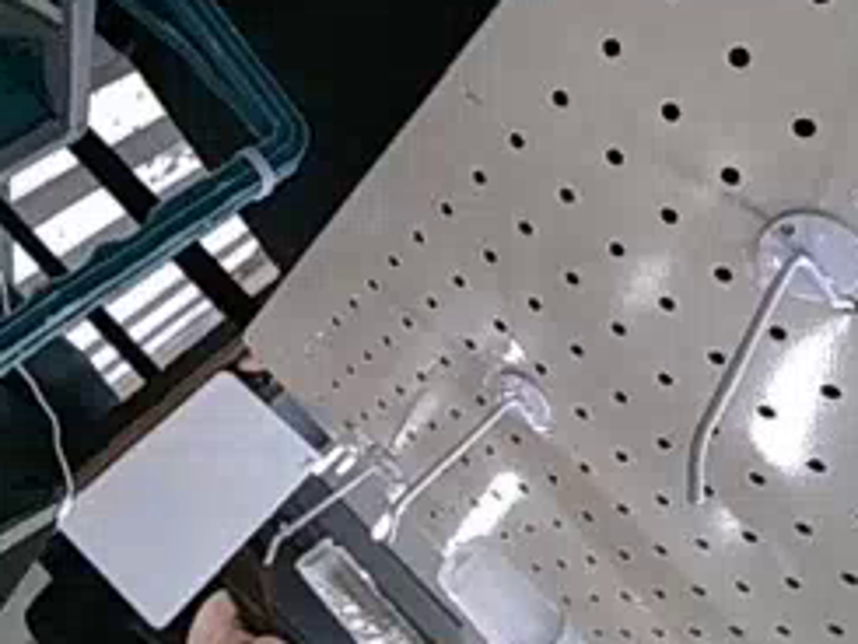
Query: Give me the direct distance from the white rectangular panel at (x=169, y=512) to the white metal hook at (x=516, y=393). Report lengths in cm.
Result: About 98.7 cm.
